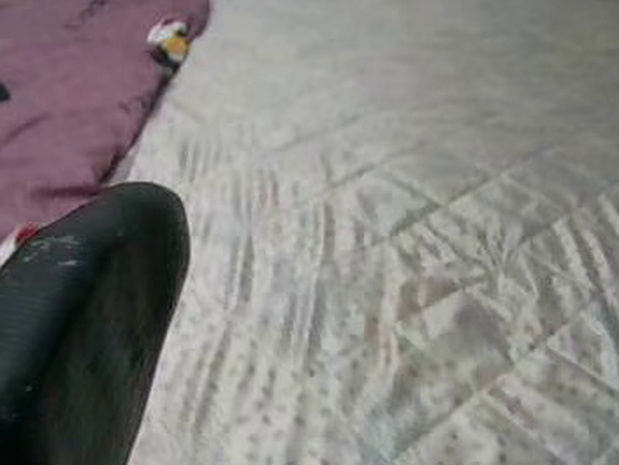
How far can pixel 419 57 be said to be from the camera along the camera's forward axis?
104.9 centimetres

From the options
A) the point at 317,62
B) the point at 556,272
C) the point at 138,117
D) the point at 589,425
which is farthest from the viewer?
the point at 317,62

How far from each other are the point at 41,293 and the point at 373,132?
0.81 m

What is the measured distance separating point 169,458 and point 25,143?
41.0cm

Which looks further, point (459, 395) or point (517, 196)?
point (517, 196)

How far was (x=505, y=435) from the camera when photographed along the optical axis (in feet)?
1.74

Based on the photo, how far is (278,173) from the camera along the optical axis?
0.78 metres

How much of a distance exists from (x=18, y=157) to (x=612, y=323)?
1.961 feet

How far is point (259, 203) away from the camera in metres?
0.74

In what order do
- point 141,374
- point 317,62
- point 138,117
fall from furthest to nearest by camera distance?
point 317,62, point 138,117, point 141,374

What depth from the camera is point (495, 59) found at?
107.3 cm

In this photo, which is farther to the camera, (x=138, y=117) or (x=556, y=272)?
(x=138, y=117)

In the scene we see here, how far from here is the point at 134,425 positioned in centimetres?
9.0

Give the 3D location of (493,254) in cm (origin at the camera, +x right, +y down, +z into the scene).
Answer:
(18.1, 2.2, 69.6)

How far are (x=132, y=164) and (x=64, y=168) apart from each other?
7.7 cm

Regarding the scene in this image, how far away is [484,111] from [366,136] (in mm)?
187

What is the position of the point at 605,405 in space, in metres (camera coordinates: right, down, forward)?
(0.234, 0.137, 0.557)

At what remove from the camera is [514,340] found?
608mm

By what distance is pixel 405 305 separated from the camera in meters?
0.63

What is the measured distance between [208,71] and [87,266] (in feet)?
3.04

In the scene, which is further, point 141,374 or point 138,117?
point 138,117

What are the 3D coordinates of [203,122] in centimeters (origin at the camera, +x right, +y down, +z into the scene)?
(-12.6, -13.2, 85.6)

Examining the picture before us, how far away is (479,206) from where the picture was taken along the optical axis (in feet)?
2.49
